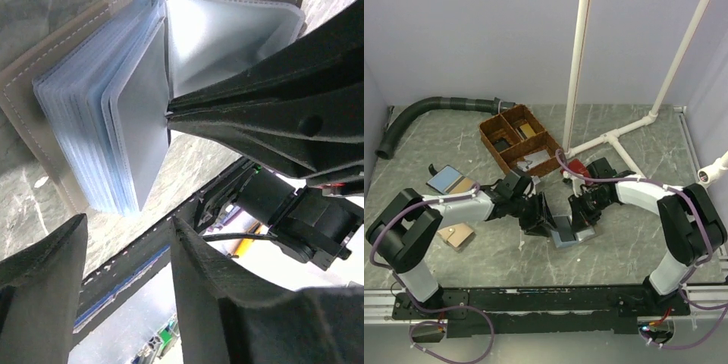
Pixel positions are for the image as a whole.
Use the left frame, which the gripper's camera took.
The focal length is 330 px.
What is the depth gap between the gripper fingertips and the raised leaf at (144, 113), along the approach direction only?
around 3.6 centimeters
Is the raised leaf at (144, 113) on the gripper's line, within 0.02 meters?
no
